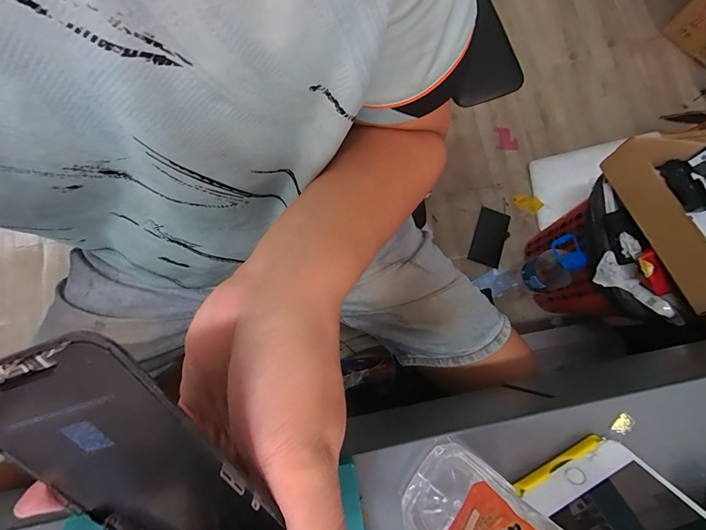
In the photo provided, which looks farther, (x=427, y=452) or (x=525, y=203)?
(x=525, y=203)

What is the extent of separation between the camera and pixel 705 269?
508mm

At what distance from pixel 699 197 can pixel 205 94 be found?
84.2 centimetres

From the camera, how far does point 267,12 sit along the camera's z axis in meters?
0.163

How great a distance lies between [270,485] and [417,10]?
253 millimetres

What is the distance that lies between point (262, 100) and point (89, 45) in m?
0.079

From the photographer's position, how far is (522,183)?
107.2 centimetres

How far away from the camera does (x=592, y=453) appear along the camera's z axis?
0.224m

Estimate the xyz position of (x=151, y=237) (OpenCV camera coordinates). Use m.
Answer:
(-0.182, -0.024, 0.318)

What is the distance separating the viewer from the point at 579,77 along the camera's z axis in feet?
3.865

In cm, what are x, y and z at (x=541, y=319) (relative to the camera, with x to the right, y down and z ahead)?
(52.9, 15.3, 99.2)

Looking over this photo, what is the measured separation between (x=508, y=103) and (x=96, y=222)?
46.66 inches

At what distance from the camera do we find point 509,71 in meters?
0.419

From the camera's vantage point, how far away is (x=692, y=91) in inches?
45.08

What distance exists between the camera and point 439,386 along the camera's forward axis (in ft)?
1.807

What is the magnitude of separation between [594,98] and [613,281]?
83.2 centimetres

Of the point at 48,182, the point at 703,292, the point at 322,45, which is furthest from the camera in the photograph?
the point at 703,292

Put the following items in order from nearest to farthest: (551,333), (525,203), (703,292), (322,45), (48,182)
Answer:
(322,45)
(48,182)
(703,292)
(551,333)
(525,203)

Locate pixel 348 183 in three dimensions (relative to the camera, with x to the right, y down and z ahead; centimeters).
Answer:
(-0.3, -5.5, 23.9)

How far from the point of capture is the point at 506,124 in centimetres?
109.8

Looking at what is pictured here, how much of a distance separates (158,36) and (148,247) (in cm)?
22.2

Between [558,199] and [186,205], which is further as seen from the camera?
[558,199]

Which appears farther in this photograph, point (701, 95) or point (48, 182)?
point (701, 95)
